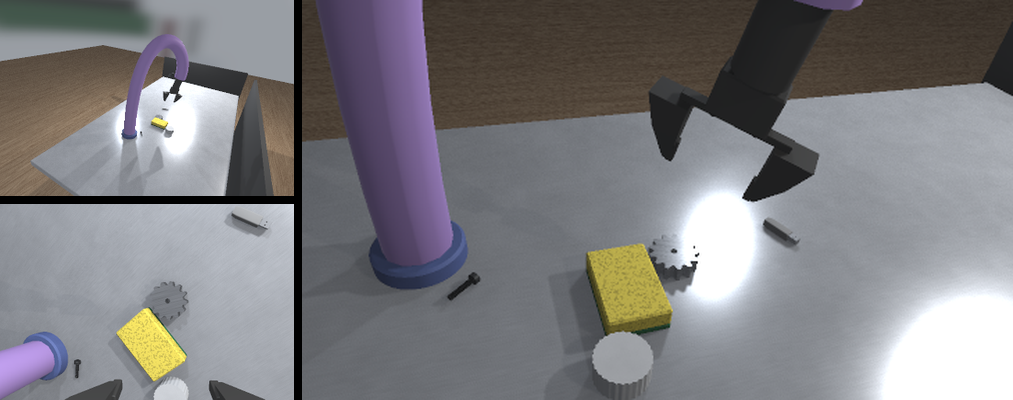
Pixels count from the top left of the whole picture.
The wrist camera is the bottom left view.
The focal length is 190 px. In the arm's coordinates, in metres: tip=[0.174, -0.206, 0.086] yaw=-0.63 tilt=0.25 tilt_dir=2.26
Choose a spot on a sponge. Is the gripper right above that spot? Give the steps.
Sponge: pixel (151, 344)
Spot straight below the gripper: (190, 334)
Error right in the picture ≈ -0.053 m
Error up in the picture ≈ -0.011 m
Picture right, in the arm's axes = (cos(yaw), sin(yaw)) = (cos(-0.63), sin(-0.63)) = (0.808, -0.589)
Picture up, in the arm's axes = (-sin(yaw), cos(yaw)) = (0.589, 0.808)
Move = error right × picture right + error up × picture up = -0.053 × (0.808, -0.589) + (-0.011) × (0.589, 0.808) = (-0.049, 0.022) m
Target = tip + move = (0.174, -0.206) + (-0.049, 0.022) = (0.125, -0.184) m
Length of the move = √((-0.049)² + 0.022²) = 0.054 m
Lined up (within 0.02 m)? 0.054 ≥ 0.02, so no
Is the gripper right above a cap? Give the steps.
Cap: pixel (171, 395)
Spot straight below the gripper: (190, 334)
Error right in the picture ≈ -0.023 m
Error up in the picture ≈ -0.089 m
Picture right, in the arm's axes = (cos(yaw), sin(yaw)) = (cos(-0.63), sin(-0.63)) = (0.808, -0.589)
Picture up, in the arm's axes = (-sin(yaw), cos(yaw)) = (0.589, 0.808)
Move = error right × picture right + error up × picture up = -0.023 × (0.808, -0.589) + (-0.089) × (0.589, 0.808) = (-0.071, -0.058) m
Target = tip + move = (0.174, -0.206) + (-0.071, -0.058) = (0.103, -0.264) m
Length of the move = √((-0.071)² + (-0.058)²) = 0.092 m
Lined up (within 0.02 m)? 0.092 ≥ 0.02, so no
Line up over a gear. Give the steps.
Gear: pixel (163, 300)
Spot straight below the gripper: (190, 334)
Error right in the picture ≈ -0.038 m
Error up in the picture ≈ 0.052 m
Picture right, in the arm's axes = (cos(yaw), sin(yaw)) = (cos(-0.63), sin(-0.63)) = (0.808, -0.589)
Picture up, in the arm's axes = (-sin(yaw), cos(yaw)) = (0.589, 0.808)
Move = error right × picture right + error up × picture up = -0.038 × (0.808, -0.589) + 0.052 × (0.589, 0.808) = (0.000, 0.064) m
Target = tip + move = (0.174, -0.206) + (0.000, 0.064) = (0.174, -0.142) m
Length of the move = √(0.000² + 0.064²) = 0.064 m
Lined up already (within 0.02 m)? 0.064 ≥ 0.02, so no
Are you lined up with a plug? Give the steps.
Plug: pixel (250, 218)
Spot straight below the gripper: (190, 334)
Error right in the picture ≈ 0.069 m
Error up in the picture ≈ 0.150 m
Picture right, in the arm's axes = (cos(yaw), sin(yaw)) = (cos(-0.63), sin(-0.63)) = (0.808, -0.589)
Picture up, in the arm's axes = (-sin(yaw), cos(yaw)) = (0.589, 0.808)
Move = error right × picture right + error up × picture up = 0.069 × (0.808, -0.589) + 0.150 × (0.589, 0.808) = (0.144, 0.081) m
Target = tip + move = (0.174, -0.206) + (0.144, 0.081) = (0.318, -0.125) m
Length of the move = √(0.144² + 0.081²) = 0.165 m
Lined up (within 0.02 m)? 0.165 ≥ 0.02, so no
